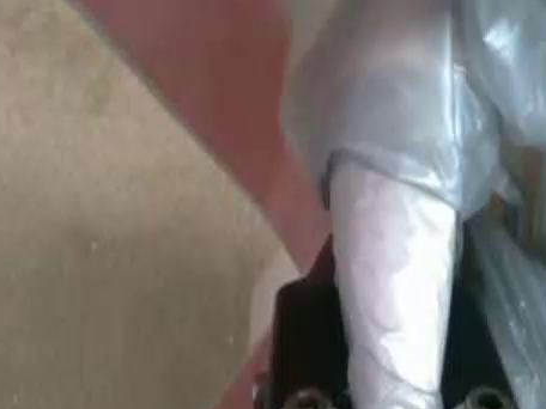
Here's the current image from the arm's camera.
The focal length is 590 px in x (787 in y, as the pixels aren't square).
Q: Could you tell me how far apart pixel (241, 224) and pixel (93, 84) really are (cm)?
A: 14 centimetres
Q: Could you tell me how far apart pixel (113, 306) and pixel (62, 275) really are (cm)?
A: 4 centimetres
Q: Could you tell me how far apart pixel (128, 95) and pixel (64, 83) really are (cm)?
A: 5 centimetres
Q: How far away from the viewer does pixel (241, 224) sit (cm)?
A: 45 centimetres
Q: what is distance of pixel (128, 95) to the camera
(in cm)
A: 47 centimetres
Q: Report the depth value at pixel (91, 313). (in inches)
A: 16 inches
